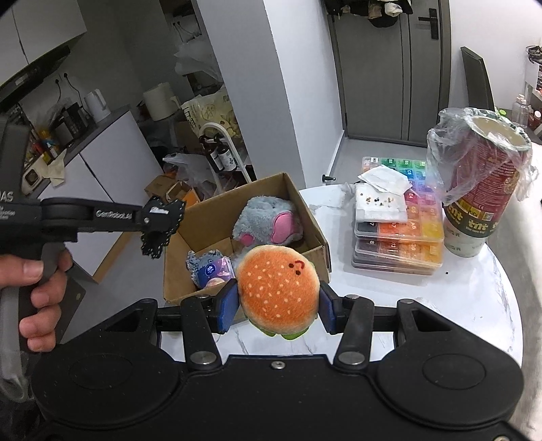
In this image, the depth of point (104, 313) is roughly 1.231m.
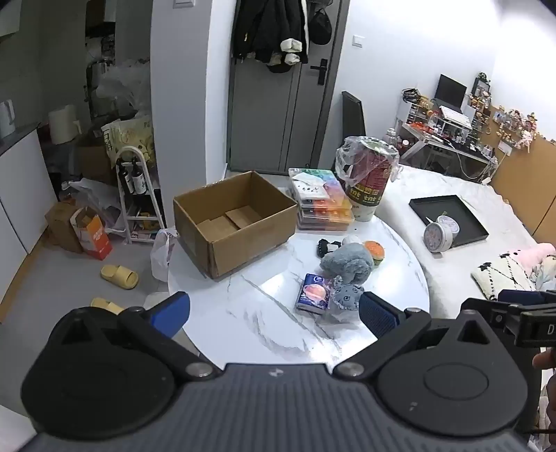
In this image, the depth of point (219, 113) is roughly 1.392m.
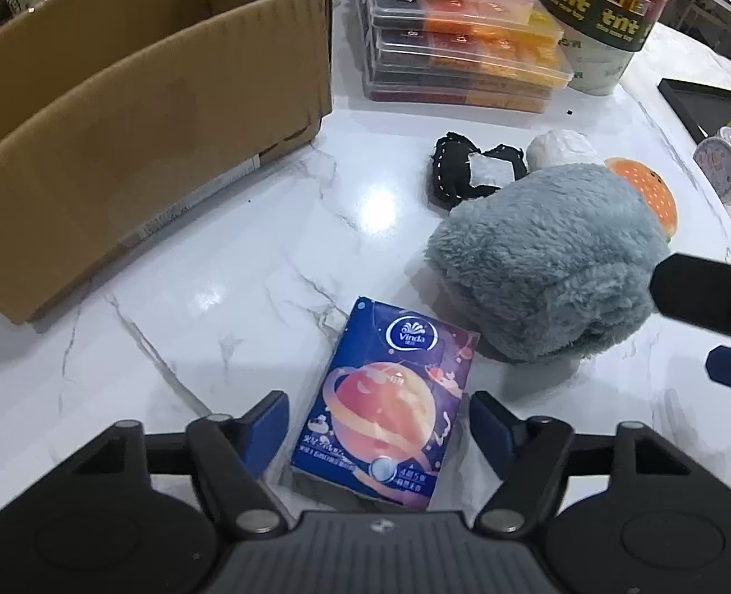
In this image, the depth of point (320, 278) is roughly 0.192m.
